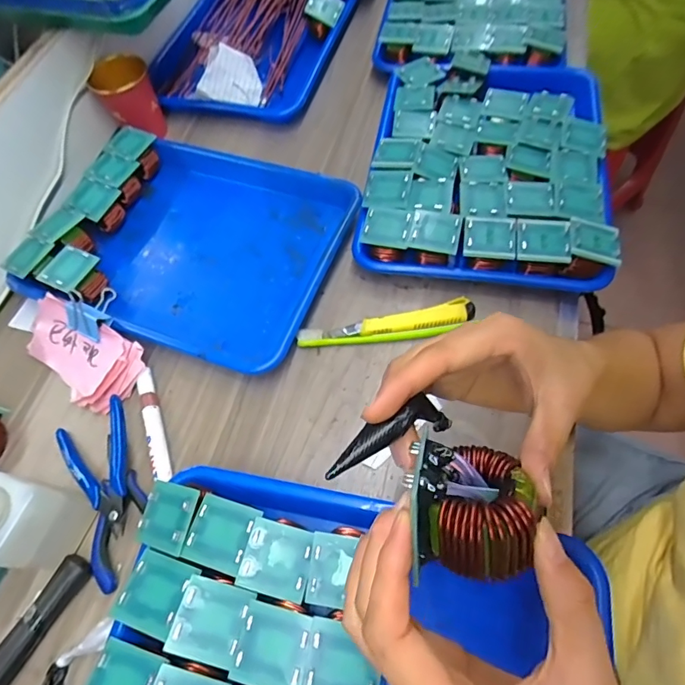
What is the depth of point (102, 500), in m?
0.367
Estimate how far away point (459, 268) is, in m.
0.469
